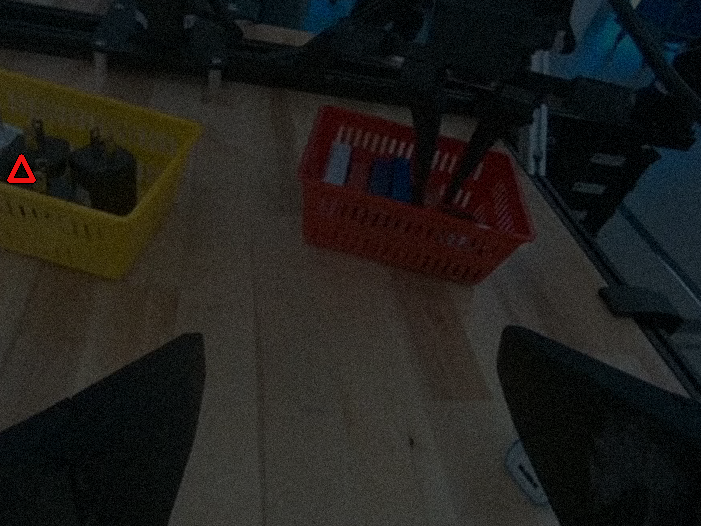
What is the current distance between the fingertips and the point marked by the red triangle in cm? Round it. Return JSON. {"estimate_cm": 26}
